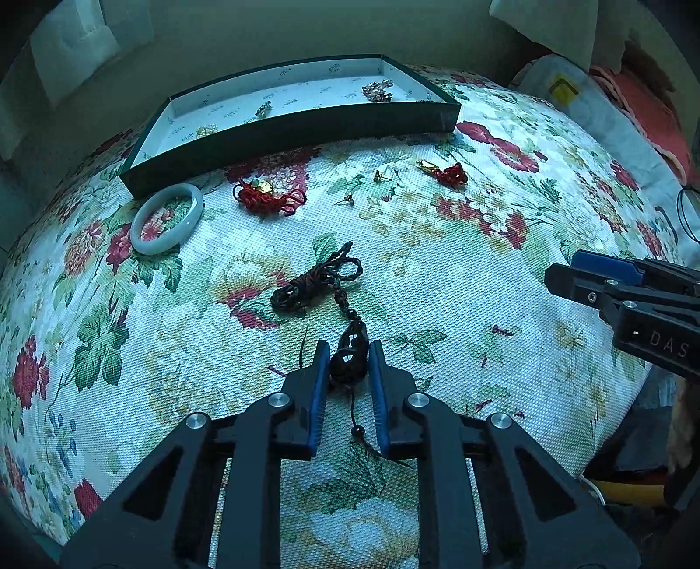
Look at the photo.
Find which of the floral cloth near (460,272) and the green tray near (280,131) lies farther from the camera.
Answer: the green tray
